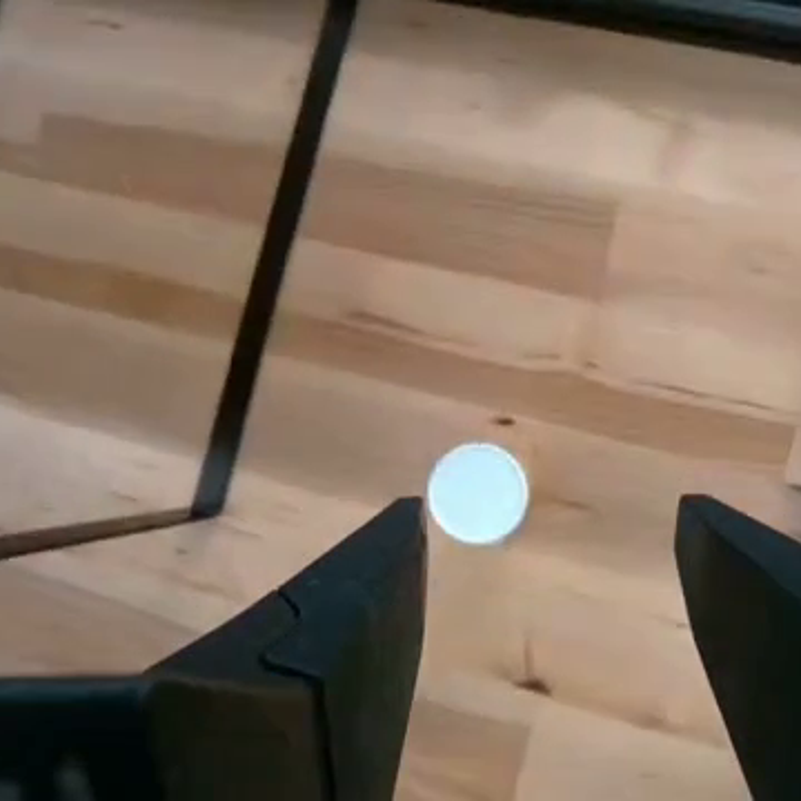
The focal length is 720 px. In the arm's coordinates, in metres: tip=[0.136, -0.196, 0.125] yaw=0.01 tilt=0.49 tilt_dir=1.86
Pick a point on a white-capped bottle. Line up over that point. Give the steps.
White-capped bottle: pixel (479, 490)
Going straight down, the gripper lands at: (586, 500)
Gap right in the image ≈ -0.026 m
Gap up in the image ≈ 0.004 m
Image right, in the arm's axes = (cos(yaw), sin(yaw)) = (cos(0.01), sin(0.01)) = (1.000, 0.010)
Image up, in the arm's axes = (-sin(yaw), cos(yaw)) = (-0.010, 1.000)
Move = gap right · image right + gap up · image up = -0.026 · (1.000, 0.010) + 0.004 · (-0.010, 1.000) = (-0.026, 0.004) m
New position = tip + move = (0.136, -0.196) + (-0.026, 0.004) = (0.110, -0.192) m
Length of the move = √((-0.026)² + 0.004²) = 0.026 m
Lined up before the move (within 0.02 m)? 0.026 ≥ 0.02, so no
